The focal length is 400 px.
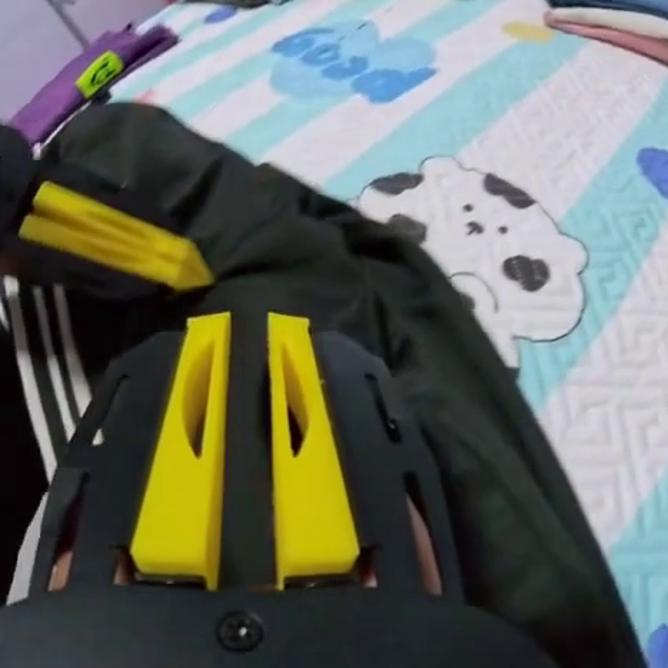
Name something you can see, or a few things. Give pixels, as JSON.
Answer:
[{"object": "sweatpants", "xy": [418, 366]}]

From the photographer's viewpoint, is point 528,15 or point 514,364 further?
point 528,15

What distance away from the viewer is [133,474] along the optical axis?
0.219ft

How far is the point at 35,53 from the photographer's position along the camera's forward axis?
1671 mm

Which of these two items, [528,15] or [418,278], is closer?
[418,278]

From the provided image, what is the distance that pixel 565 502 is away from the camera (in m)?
0.170

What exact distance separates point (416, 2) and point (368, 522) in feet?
2.178

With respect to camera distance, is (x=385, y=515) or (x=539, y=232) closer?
(x=385, y=515)

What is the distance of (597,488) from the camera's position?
187 mm

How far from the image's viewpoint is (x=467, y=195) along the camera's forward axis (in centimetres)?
29.1

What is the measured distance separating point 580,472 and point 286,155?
337 millimetres

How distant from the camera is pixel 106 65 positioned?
51.4cm

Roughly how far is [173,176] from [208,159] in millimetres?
32

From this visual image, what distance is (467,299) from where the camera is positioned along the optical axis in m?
0.254

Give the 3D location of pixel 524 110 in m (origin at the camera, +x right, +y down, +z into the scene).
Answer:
(0.183, -0.199, 0.323)

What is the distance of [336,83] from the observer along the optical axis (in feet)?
1.321

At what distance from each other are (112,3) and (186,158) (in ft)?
8.980

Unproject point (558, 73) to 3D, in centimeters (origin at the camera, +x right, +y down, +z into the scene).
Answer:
(24.5, -26.0, 34.0)
